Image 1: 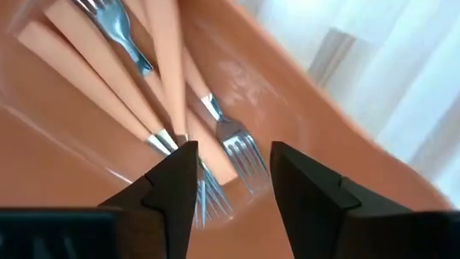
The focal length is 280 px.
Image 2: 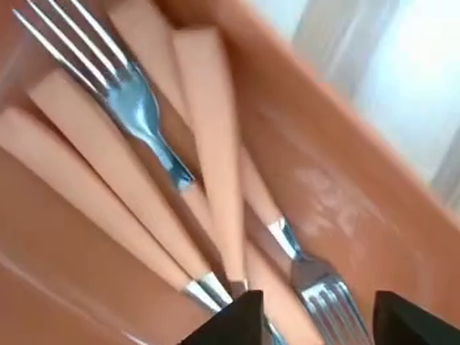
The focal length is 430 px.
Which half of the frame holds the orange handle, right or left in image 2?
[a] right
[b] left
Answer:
[b]
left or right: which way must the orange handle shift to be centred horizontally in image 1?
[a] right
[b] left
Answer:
[a]
